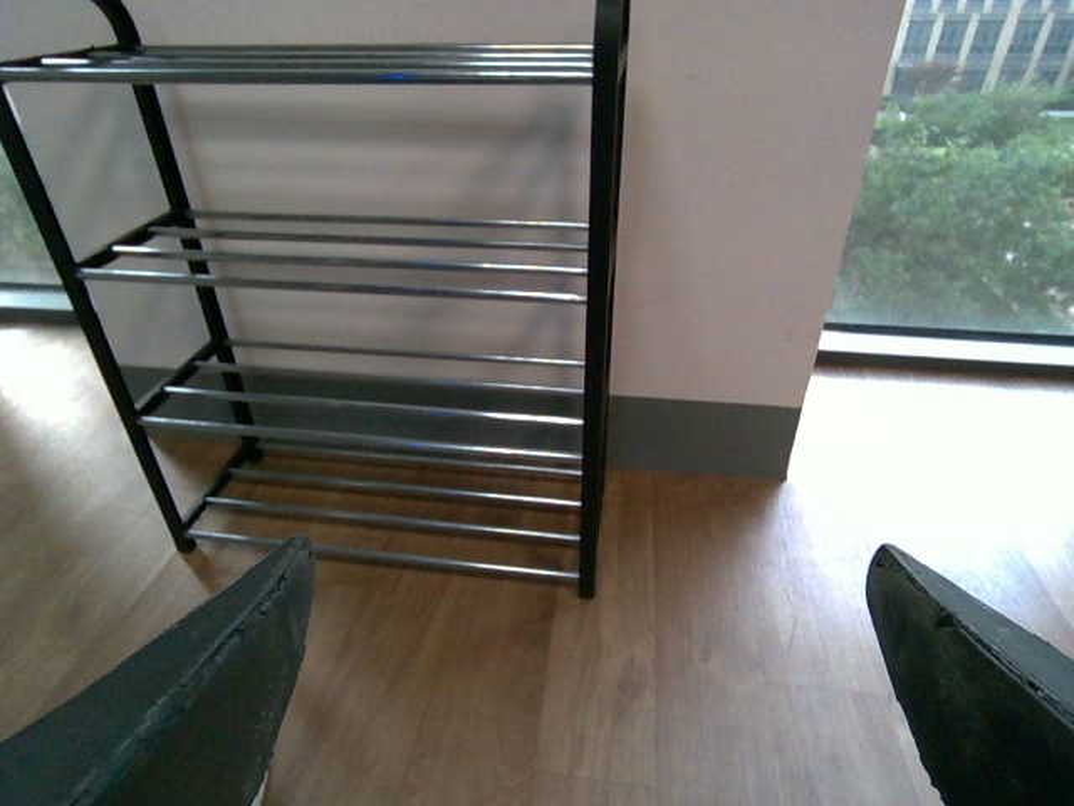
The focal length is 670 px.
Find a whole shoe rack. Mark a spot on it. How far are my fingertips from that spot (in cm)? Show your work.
Where the fingertips would meet: pixel (589, 561), depth ≈ 10.0 cm
Whole shoe rack: pixel (225, 382), depth ≈ 90.6 cm
Ahead = object depth − fingertip depth = 90.6 − 10.0 = 80.6 cm
Right of the fingertips ≈ -43.2 cm
Down from the fingertips ≈ -6.2 cm
Total distance = √(ahead² + right² + down²) = √(80.6² + (-43.2)² + (-6.2)²) = 91.7 cm
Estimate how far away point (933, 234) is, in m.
1.099
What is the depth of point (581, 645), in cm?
67.7
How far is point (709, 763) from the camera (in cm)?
57.7
